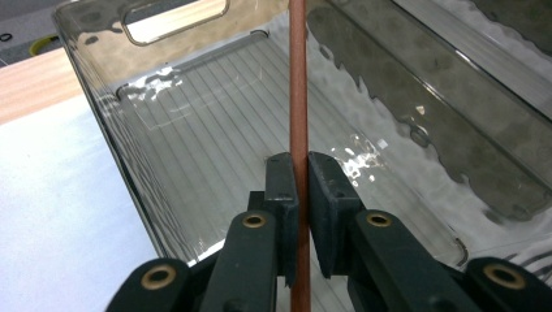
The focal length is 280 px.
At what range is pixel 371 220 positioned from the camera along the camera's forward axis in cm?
6.5

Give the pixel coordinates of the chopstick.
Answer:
(297,78)

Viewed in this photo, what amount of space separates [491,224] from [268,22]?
241 millimetres

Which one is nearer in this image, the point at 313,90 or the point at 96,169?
the point at 96,169

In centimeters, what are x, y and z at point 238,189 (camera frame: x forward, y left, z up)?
(19.8, 2.6, -2.3)

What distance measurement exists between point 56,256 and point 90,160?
0.219 feet

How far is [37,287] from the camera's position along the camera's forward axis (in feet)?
0.536

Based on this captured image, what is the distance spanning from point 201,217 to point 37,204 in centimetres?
11.0

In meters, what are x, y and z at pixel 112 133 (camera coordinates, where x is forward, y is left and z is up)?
(0.138, 0.081, 0.011)

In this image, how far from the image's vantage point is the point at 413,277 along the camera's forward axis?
4.7cm

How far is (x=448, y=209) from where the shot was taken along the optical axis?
19.7 centimetres

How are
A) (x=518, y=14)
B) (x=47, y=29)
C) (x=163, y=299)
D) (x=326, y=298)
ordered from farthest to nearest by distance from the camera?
(x=47, y=29) → (x=518, y=14) → (x=326, y=298) → (x=163, y=299)

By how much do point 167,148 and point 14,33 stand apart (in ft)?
4.625

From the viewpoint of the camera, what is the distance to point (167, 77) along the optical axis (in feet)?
0.804

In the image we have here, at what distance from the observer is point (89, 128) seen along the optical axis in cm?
21.7

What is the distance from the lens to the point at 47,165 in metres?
0.201

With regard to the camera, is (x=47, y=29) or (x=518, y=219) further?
(x=47, y=29)

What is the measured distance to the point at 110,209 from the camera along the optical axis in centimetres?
18.7
